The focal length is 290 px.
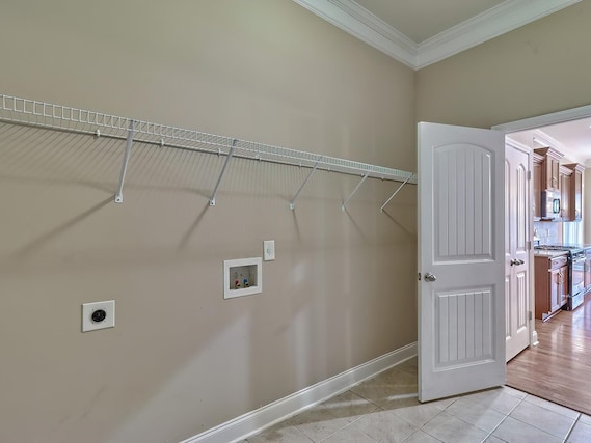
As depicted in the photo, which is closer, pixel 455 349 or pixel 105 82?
pixel 105 82

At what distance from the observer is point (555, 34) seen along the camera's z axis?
2.14m

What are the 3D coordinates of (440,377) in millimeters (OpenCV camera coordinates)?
(1076, 1155, 2188)

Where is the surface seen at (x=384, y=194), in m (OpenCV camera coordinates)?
(0.80, -0.24, 2.64)

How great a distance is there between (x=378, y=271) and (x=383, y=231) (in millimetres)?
353

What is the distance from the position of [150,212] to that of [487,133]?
8.25 ft

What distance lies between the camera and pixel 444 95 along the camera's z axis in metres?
2.78

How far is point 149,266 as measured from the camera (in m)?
1.46

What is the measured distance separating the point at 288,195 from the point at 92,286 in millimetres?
1192

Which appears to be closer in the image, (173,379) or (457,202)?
(173,379)

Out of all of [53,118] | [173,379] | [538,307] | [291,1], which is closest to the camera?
[53,118]

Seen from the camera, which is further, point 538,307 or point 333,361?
point 538,307

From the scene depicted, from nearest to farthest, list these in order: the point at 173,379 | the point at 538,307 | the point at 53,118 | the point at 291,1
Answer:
the point at 53,118 → the point at 173,379 → the point at 291,1 → the point at 538,307

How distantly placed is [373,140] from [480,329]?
1752 mm

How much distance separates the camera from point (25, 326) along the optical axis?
46.1 inches

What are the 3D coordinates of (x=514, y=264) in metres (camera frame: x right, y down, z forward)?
(2.15, 0.42, 2.90)

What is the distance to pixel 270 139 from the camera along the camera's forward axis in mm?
1916

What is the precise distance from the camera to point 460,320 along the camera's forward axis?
7.44 feet

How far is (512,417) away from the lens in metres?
1.97

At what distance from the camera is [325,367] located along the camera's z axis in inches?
86.4

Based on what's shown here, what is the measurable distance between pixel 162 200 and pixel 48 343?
76 centimetres

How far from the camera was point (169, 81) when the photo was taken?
1.53 meters

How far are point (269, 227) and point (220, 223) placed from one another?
337 mm
